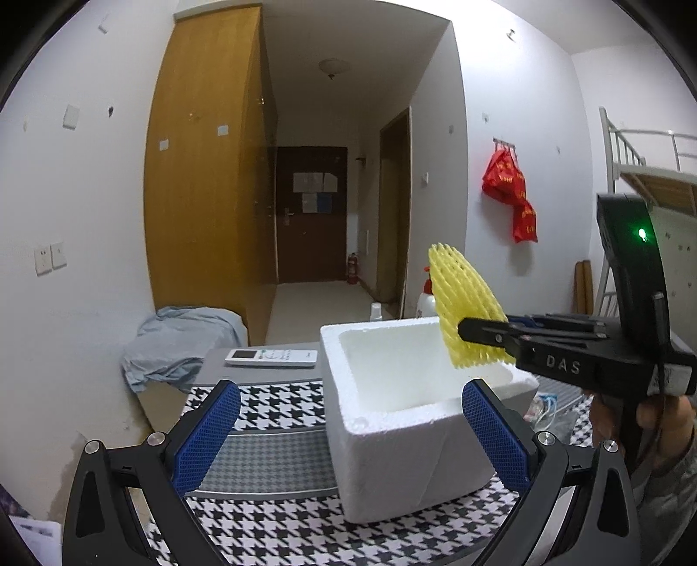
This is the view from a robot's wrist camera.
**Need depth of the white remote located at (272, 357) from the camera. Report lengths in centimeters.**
Close to 51.7 cm.

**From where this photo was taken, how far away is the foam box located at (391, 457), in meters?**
0.167 m or so.

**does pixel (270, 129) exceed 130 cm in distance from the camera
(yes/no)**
Yes.

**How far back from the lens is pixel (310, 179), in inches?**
I'd say 139.4 in.

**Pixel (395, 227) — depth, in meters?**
The depth is 2.865 m.

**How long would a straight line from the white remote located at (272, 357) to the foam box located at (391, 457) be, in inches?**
It comes to 15.6 in.

